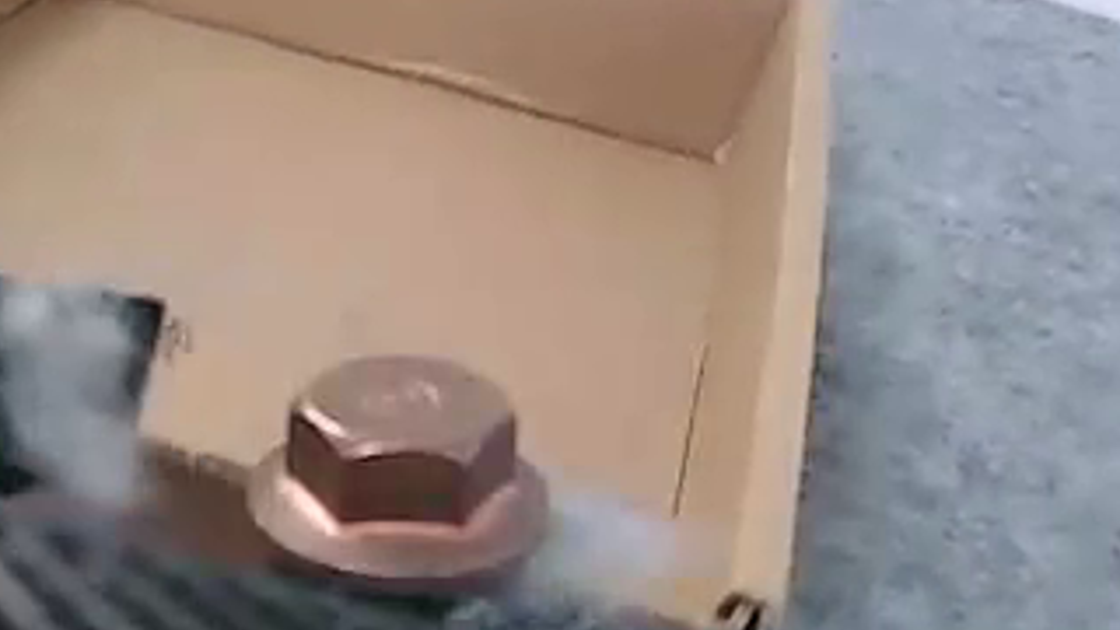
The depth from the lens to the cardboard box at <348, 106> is 30cm.
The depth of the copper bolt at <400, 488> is 16cm.
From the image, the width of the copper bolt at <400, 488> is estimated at 3cm.
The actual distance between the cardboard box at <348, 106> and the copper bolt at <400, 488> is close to 15cm.
